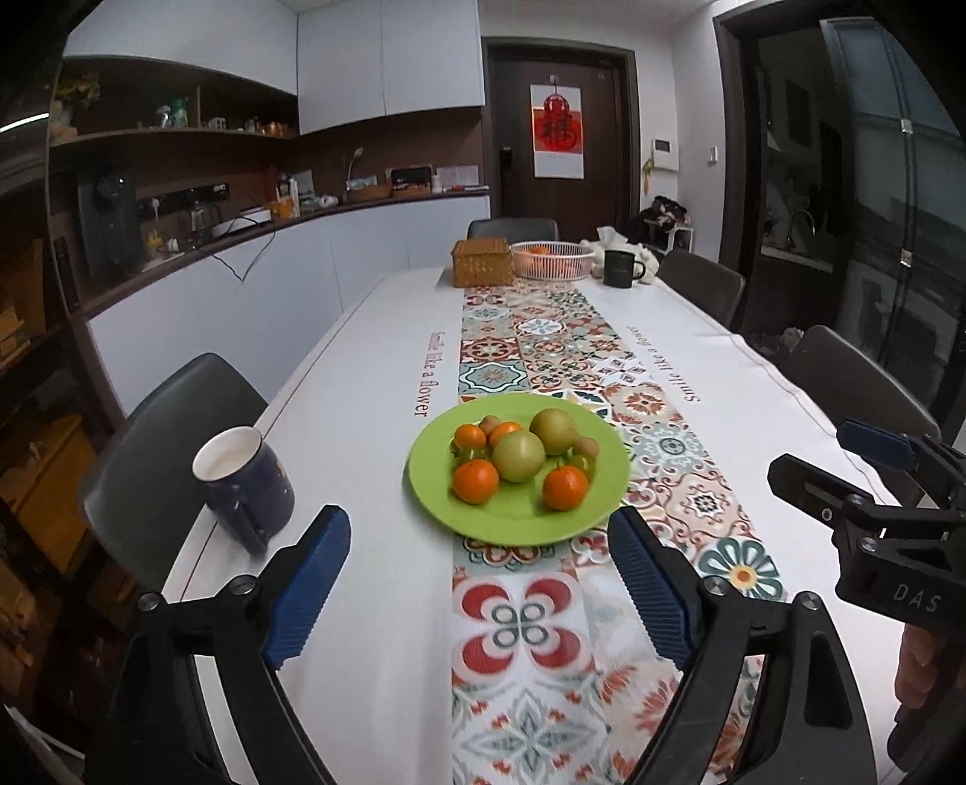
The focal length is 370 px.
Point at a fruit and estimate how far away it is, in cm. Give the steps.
Pixel: (518, 456)
Edges: (496, 468), (543, 444)
Apparent size = sqrt((543 - 496)^2 + (468 - 444)^2) = 53 px
Actual size: about 4.8 cm
Depth = focal length * actual size / apparent size = 370 * 4.8 / 53 = 33.5 cm
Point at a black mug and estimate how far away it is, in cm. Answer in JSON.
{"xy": [622, 269], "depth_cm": 88.8}
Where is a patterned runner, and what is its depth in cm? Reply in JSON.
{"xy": [532, 634], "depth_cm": 23.0}
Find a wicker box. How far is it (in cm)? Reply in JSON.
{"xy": [482, 261], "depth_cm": 90.6}
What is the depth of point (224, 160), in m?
1.207
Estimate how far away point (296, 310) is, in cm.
144.8
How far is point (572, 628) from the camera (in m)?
0.232
